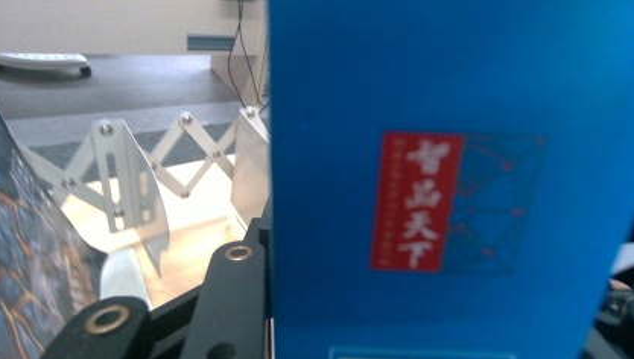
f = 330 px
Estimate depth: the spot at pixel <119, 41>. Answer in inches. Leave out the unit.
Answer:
49.9
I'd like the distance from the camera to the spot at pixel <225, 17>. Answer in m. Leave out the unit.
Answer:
1.436
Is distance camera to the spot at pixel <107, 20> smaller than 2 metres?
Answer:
Yep
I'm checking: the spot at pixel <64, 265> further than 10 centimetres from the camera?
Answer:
Yep
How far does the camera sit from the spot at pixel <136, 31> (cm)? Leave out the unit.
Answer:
127.6
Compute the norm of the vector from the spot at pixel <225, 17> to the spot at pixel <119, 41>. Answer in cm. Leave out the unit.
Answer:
43.9
